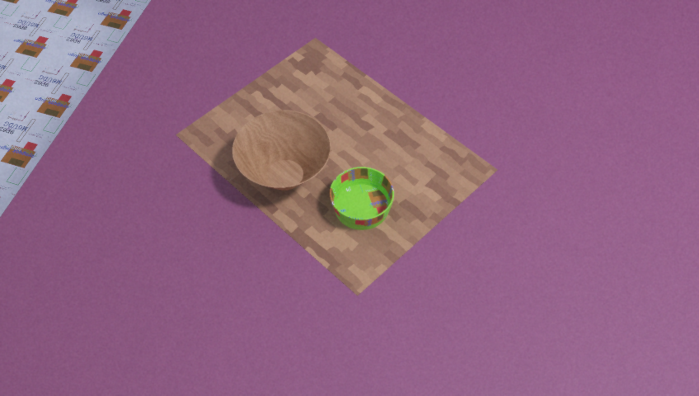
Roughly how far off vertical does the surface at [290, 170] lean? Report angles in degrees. 90°
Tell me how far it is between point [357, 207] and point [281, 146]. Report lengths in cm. 11.0 cm
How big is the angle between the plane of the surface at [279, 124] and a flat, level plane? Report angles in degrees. 57°
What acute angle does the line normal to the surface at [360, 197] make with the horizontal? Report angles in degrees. 90°
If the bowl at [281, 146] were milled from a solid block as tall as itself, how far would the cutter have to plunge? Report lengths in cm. 4.7 cm
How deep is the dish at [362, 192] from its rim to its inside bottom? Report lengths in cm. 2.4 cm
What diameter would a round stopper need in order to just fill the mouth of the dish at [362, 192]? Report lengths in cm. 6.3 cm
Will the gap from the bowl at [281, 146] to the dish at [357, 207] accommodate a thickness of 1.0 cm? yep
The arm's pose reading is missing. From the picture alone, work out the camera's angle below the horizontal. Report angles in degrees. 55°
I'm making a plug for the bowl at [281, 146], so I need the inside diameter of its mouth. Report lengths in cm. 10.0 cm
